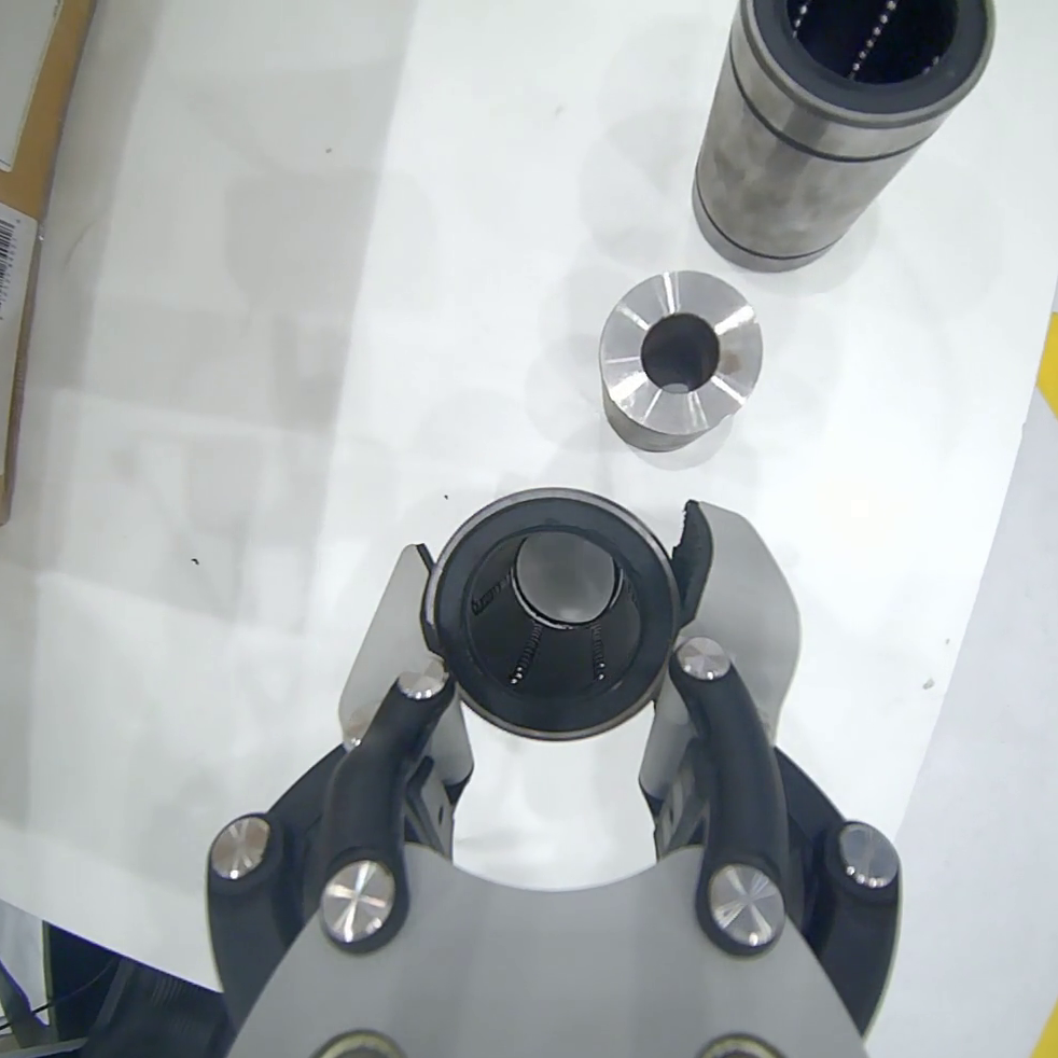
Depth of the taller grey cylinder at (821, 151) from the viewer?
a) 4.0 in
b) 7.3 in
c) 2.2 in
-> a
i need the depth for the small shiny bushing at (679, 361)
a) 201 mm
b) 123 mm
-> b
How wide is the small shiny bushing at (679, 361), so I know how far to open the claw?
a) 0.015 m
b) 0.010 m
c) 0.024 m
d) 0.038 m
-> d
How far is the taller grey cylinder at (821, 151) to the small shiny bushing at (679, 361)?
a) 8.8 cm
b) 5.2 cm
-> b
